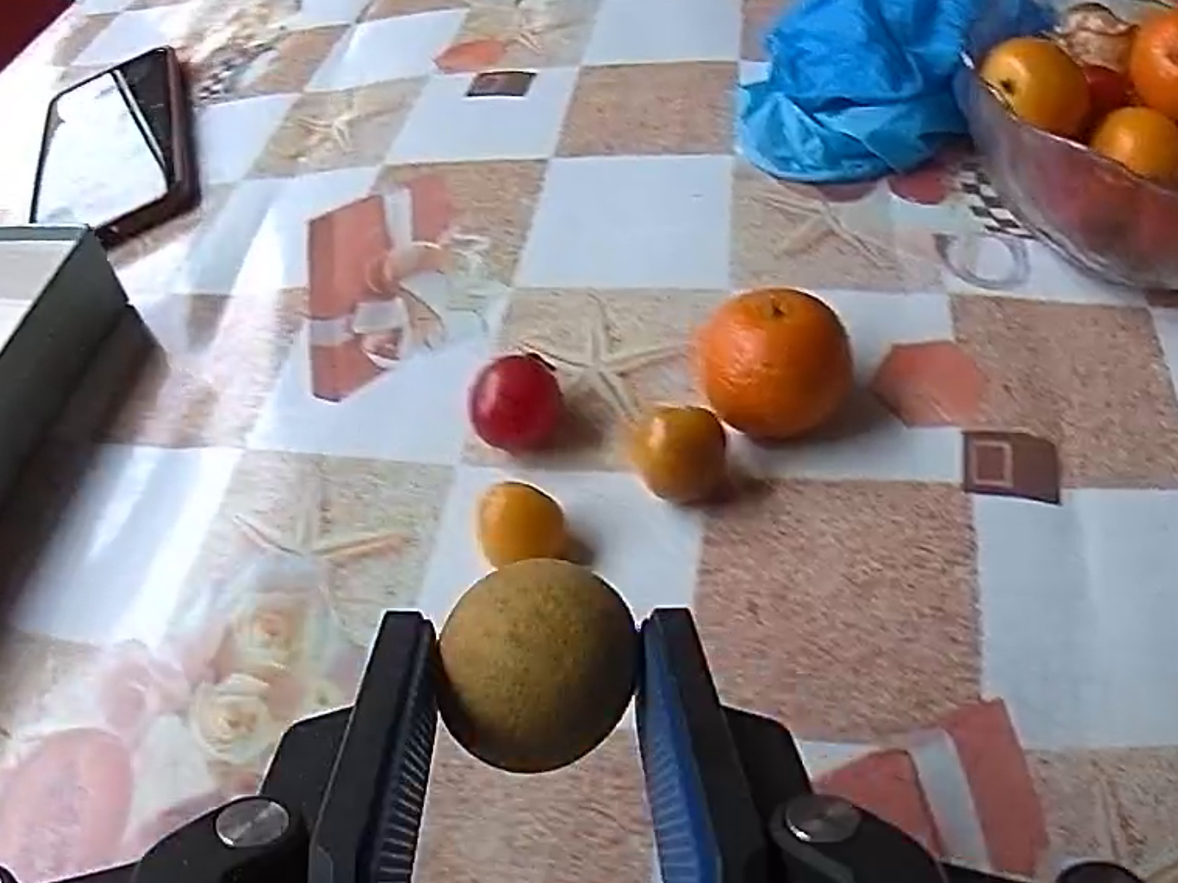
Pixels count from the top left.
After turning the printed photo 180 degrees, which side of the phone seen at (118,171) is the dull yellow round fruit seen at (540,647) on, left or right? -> left
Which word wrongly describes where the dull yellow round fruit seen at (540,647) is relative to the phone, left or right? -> left
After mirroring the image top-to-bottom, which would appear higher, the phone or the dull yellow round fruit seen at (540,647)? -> the dull yellow round fruit
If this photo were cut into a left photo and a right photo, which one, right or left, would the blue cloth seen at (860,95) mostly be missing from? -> left
